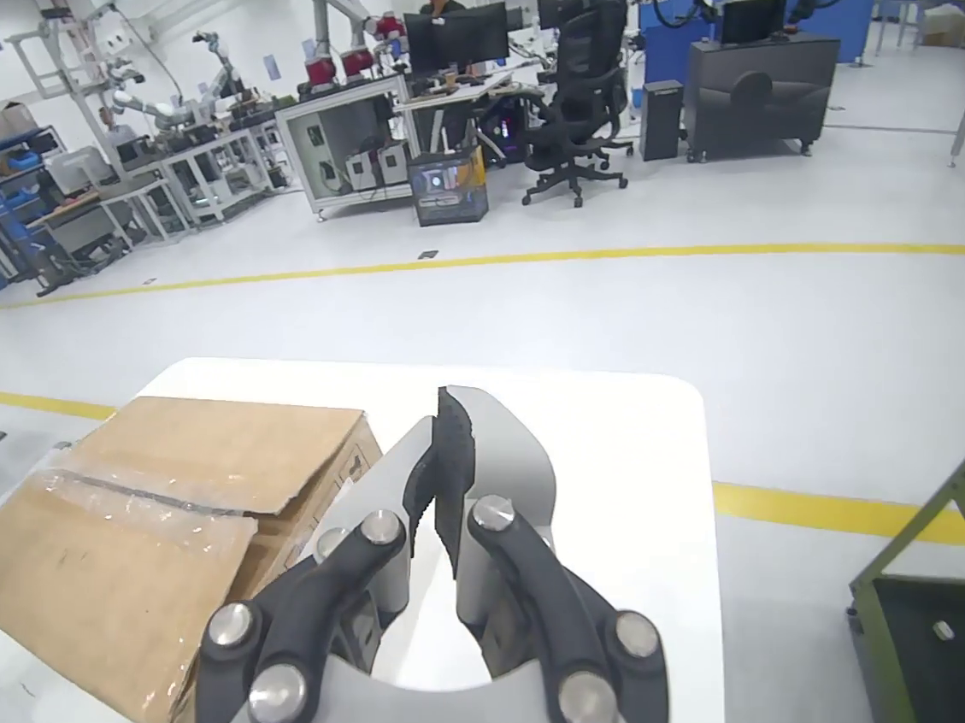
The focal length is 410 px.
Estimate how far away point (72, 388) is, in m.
2.332
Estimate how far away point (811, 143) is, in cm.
251.5
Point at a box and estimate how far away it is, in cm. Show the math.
Position in the image: (179, 508)
Edges: (60, 674), (238, 403)
Size in pixels = √((238 - 60)² + (674 - 403)²) = 324 px
Real size ≈ 23.8 cm
Depth = focal length × real size / size in pixels = 410 × 23.8 / 324 = 30.1 cm
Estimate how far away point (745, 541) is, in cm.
94.2
